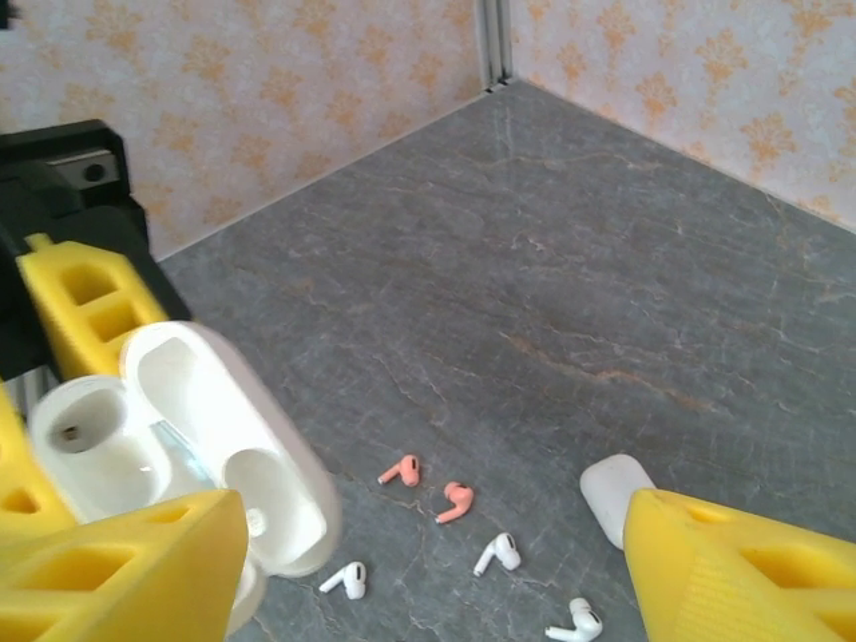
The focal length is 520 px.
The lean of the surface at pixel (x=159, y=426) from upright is 46 deg.
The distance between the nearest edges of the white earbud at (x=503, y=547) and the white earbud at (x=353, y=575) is 73 mm.
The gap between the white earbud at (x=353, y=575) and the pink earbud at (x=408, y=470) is 60 mm.
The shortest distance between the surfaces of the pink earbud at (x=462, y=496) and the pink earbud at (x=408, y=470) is 22 mm.
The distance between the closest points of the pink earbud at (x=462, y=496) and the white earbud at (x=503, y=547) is 29 mm.
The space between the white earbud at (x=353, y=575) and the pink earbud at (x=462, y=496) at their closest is 57 mm.
